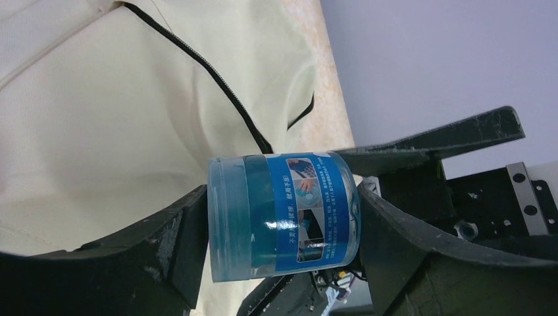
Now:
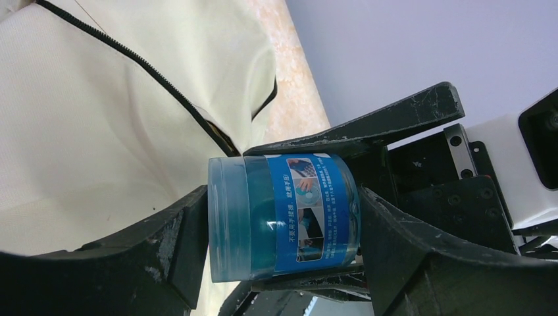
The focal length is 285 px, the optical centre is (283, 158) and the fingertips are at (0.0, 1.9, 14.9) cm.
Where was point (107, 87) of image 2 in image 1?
[174, 85]
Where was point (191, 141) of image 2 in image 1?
[241, 145]
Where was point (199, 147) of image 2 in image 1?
[247, 150]
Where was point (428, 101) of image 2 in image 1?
[491, 122]
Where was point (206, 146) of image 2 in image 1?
[251, 150]
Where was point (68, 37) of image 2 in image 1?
[147, 39]
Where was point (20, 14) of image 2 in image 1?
[110, 15]
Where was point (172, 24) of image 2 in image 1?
[228, 33]
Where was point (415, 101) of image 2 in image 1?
[478, 121]
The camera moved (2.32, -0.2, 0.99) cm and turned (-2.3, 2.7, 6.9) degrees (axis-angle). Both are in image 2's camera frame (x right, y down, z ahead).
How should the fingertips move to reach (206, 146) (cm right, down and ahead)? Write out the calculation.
Match in image 1: (251, 150)
Lens distortion: small
Corrected for the turn = (251, 150) rotated by (2.3, -2.7, -6.9) degrees = (236, 143)
Parallax in x = 236 − 206 = 30 px
Pixels from centre = 236 − 283 = -47 px
Depth = (focal length × move right − pixels from centre × move ahead) ÷ parallax = (285 × 2.32 − (-47) × 0.99) ÷ 30 = (661.2 − (-46.53)) ÷ 30 = 707.73 ÷ 30 = 23.6 cm
Right of the camera = (x − centre x) × depth ÷ focal length = (206 − 283) × 23.6 ÷ 285 = -6.4 cm
Down from the camera = (y − centre y) × depth ÷ focal length = (146 − 158) × 23.6 ÷ 285 = -1.0 cm
Offset = (right, down, depth) − fingertips = (-6.4, -1.0, 23.6) − (0.0, 1.9, 14.9) = (-6.4, -2.9, 8.7) cm
Between the fingers? no
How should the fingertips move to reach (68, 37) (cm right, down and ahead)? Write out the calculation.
Match in image 1: (147, 39)
Lens distortion: small
Corrected for the turn = (147, 39) rotated by (2.3, -2.7, -6.9) degrees = (113, 41)
Parallax in x = 113 − 68 = 45 px
Pixels from centre = 113 − 283 = -170 px
Depth = (focal length × move right − pixels from centre × move ahead) ÷ parallax = (285 × 2.32 − (-170) × 0.99) ÷ 45 = (661.2 − (-168.3)) ÷ 45 = 829.5 ÷ 45 = 18.4 cm
Right of the camera ≈ -14.1 cm
Down from the camera ≈ -7.9 cm
Offset = (right, down, depth) − fingertips = (-14.1, -7.9, 18.4) − (0.0, 1.9, 14.9) = (-14.1, -9.8, 3.5) cm
Between the fingers? no
